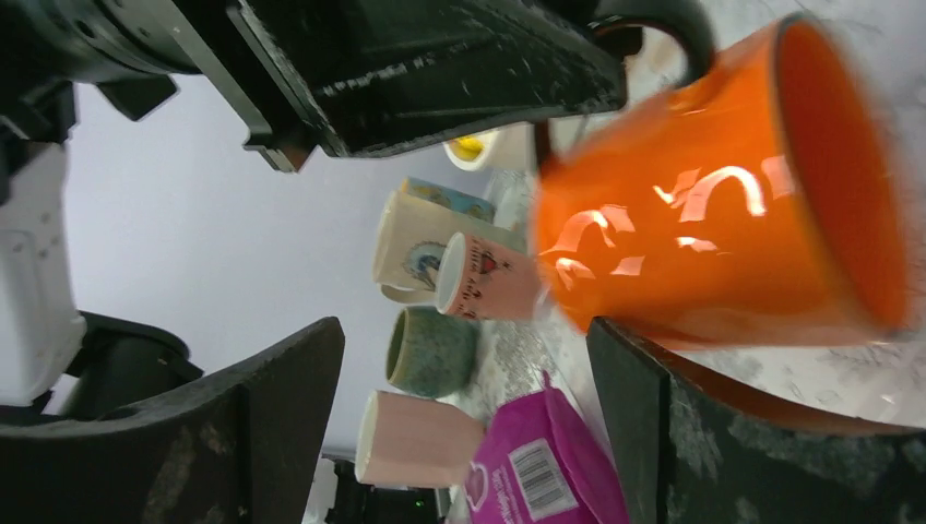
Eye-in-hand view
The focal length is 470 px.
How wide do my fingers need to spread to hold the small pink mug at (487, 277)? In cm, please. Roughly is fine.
9
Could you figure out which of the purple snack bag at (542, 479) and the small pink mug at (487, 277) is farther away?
small pink mug
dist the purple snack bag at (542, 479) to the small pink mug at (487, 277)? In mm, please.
160
